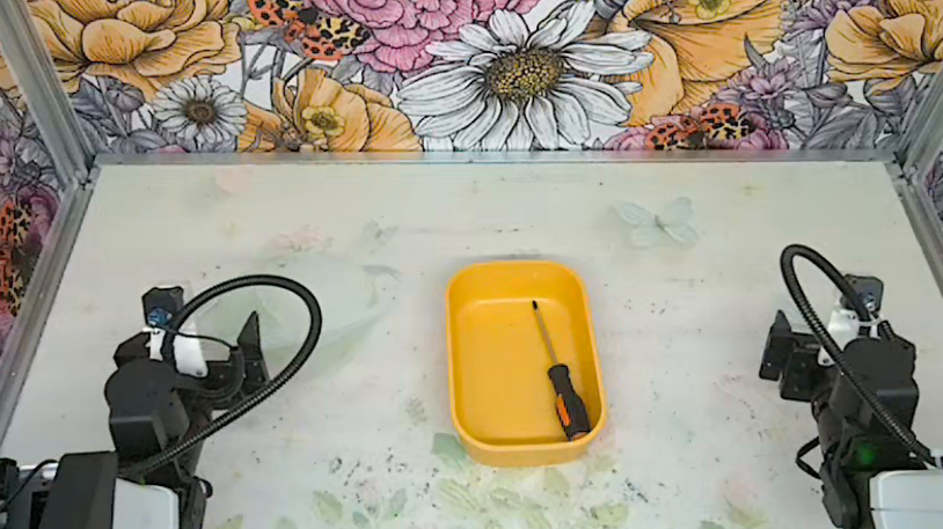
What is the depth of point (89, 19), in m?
1.107
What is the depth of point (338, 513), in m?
0.910
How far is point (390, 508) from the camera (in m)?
0.917
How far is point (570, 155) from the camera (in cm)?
128.7
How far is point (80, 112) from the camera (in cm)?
121.6
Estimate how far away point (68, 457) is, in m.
0.524
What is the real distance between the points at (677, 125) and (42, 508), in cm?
96.9
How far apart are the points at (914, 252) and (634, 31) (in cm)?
46.5
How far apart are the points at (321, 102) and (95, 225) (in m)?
0.341
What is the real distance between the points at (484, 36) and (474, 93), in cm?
9.9
